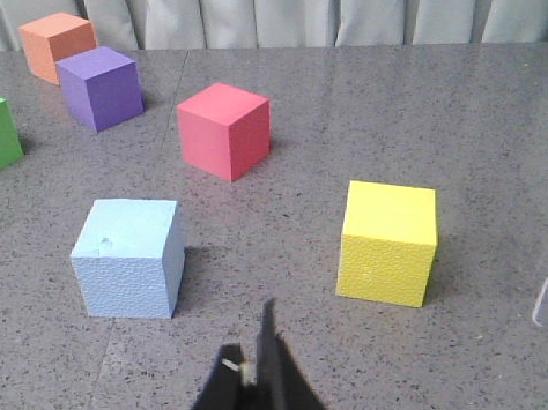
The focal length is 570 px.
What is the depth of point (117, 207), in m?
0.41
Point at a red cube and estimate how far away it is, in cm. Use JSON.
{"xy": [226, 119], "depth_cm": 49.4}
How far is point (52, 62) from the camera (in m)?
0.67
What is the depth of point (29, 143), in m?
0.59
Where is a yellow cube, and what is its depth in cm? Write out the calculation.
Position in the image: (390, 226)
Edges: (381, 300), (396, 186)
Size in pixels = sqrt((396 - 381)**2 + (300 - 186)**2) = 115 px
Physical size ~ 8.2 cm
Distance = focal length * physical size / size in pixels = 570 * 8.2 / 115 = 40.6 cm
